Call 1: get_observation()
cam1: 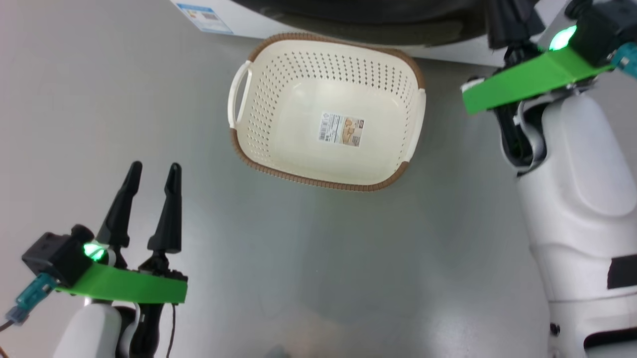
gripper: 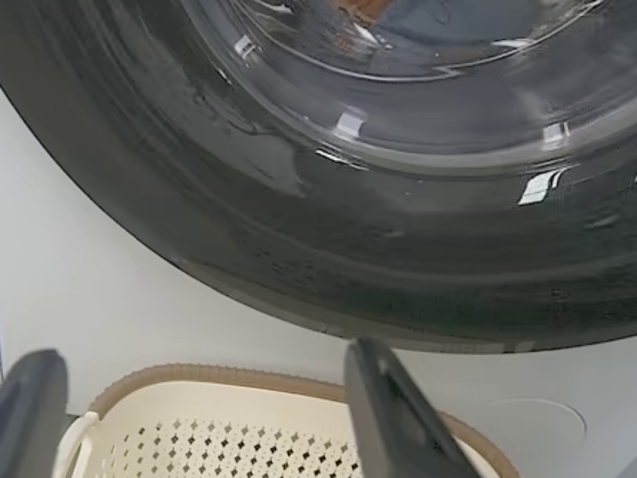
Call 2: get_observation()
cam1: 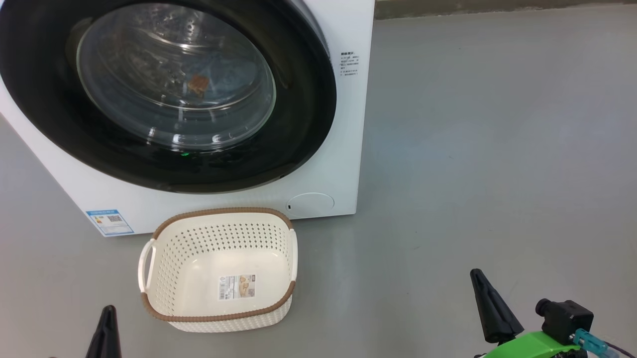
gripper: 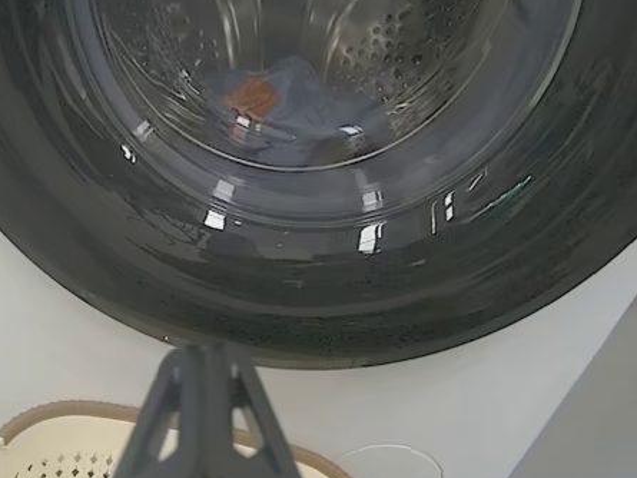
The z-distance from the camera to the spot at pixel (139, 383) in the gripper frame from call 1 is 46.2 cm.
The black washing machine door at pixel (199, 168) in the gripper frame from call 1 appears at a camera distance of 36.4 cm.
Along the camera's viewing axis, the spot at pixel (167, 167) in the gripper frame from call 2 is 45.3 cm out.
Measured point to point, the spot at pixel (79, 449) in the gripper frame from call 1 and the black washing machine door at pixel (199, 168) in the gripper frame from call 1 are 19.3 cm apart.
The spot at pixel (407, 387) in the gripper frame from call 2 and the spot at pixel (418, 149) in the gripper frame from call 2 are 19.1 cm apart.
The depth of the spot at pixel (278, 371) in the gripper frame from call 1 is 50.6 cm.
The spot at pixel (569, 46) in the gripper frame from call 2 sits 41.4 cm from the camera.
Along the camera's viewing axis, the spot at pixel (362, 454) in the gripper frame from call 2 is 59.6 cm out.
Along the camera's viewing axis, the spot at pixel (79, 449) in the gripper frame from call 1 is 41.3 cm out.
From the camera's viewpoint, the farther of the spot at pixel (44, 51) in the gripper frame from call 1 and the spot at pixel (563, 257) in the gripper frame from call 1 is the spot at pixel (563, 257) in the gripper frame from call 1.
